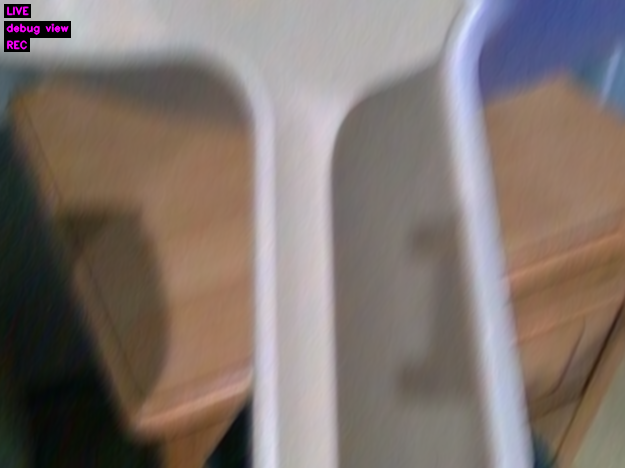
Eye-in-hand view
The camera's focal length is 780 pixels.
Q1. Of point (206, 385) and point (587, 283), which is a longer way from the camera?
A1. Point (587, 283)

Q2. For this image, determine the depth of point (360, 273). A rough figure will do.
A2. 10 cm

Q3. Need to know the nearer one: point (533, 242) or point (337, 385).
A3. Point (337, 385)

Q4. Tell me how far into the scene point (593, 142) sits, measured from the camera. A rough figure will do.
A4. 67 cm

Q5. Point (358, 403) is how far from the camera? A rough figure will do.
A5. 9 cm

